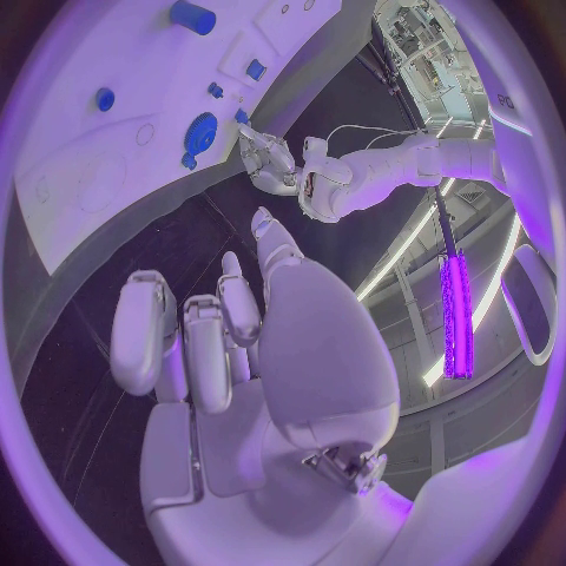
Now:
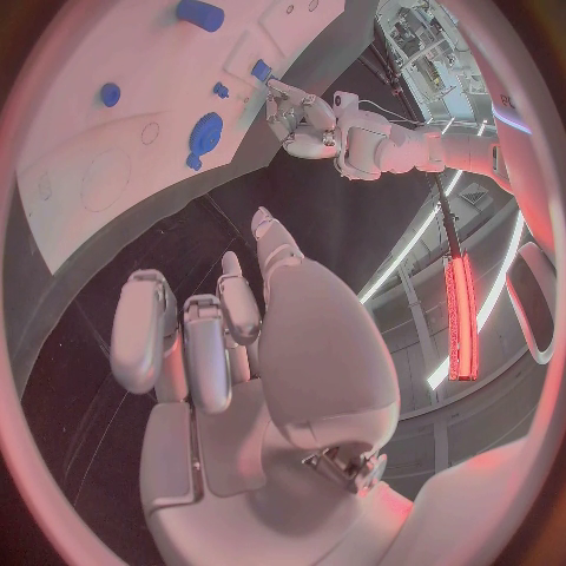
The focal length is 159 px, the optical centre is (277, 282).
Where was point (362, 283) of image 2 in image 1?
[359, 281]
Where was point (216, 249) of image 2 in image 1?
[212, 247]
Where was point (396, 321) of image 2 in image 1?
[393, 318]
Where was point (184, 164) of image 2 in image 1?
[179, 163]
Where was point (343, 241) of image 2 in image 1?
[340, 239]
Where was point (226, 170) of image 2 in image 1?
[222, 168]
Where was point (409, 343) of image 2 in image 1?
[406, 341]
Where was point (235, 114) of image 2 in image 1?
[230, 114]
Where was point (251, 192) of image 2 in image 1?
[248, 190]
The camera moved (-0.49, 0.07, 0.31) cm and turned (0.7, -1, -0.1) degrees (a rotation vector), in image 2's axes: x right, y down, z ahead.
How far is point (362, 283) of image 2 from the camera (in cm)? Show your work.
Match in image 1: (359, 281)
Lens distortion: too large to triangulate
Depth by eye: about 128.5 cm
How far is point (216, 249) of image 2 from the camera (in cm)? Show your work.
Match in image 1: (212, 247)
Lens distortion: small
Corrected for the turn = (212, 247) rotated by (-0.7, 1, 0.1) degrees = (215, 249)
Shift in x = 215 - 216 = -1 px, too small to triangulate
Depth by eye: about 92.6 cm
